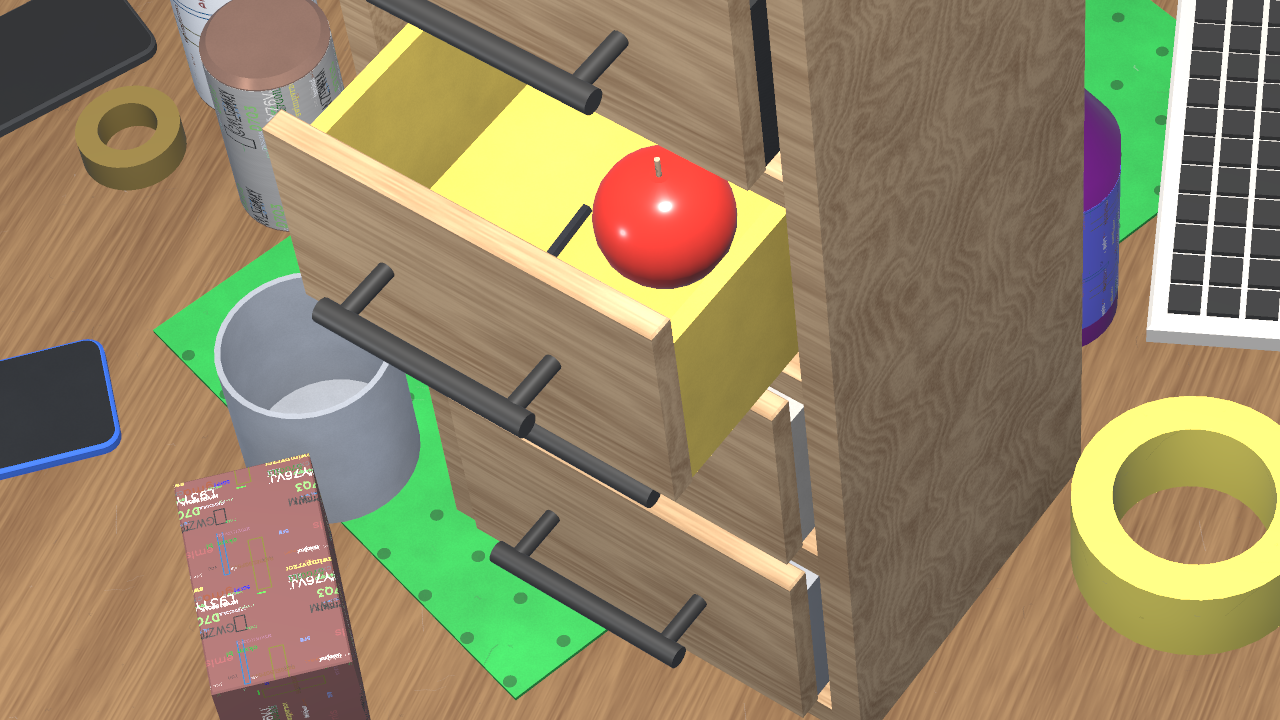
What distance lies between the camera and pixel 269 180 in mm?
1915

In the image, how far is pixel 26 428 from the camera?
1887mm

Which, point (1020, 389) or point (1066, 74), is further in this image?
point (1020, 389)

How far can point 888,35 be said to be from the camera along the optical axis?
1.40 meters

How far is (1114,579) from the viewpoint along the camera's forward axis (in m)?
1.74

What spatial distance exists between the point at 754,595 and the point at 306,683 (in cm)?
21.3

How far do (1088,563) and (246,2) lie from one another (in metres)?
0.51

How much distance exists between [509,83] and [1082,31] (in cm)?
24.6

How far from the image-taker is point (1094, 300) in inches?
72.47

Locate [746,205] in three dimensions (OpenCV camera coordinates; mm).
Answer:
(45, -65, 1581)

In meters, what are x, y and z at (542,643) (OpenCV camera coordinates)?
(-0.046, 0.135, 1.792)

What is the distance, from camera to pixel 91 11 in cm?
204.9

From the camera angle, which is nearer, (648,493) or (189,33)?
(648,493)

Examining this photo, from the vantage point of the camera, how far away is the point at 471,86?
5.220ft

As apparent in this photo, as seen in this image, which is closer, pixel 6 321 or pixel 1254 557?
pixel 1254 557

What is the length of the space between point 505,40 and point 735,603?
38.2 centimetres

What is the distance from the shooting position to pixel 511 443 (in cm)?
171.7
